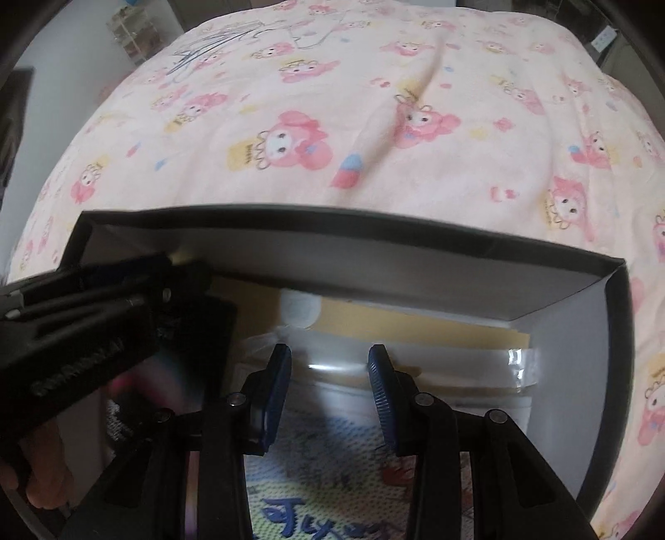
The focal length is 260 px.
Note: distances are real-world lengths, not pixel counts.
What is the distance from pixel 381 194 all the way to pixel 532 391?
6.68 inches

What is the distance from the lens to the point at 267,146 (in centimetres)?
21.3

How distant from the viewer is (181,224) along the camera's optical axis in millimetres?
95

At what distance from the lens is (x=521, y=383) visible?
108 mm

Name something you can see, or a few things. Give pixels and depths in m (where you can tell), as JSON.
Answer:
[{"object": "yellow card", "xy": [415, 320], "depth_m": 0.137}, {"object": "clear-wrapped cartoon packet", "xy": [332, 465]}, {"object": "container", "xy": [373, 233], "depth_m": 0.079}]

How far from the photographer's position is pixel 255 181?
20.3 centimetres

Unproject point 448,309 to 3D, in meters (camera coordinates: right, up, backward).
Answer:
(0.067, -0.015, -0.134)

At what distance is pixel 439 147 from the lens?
189mm

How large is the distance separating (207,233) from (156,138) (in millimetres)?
317

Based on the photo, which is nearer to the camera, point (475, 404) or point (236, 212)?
point (236, 212)

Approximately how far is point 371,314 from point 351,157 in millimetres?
133

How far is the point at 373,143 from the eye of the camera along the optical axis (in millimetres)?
196

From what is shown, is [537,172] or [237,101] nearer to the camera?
[537,172]

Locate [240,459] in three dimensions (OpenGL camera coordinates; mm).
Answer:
(-25, -49, -57)

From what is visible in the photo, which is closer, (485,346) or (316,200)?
(485,346)

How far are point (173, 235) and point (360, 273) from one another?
9.1 centimetres

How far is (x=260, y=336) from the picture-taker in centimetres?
14.1

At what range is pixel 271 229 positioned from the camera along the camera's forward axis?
0.287 ft
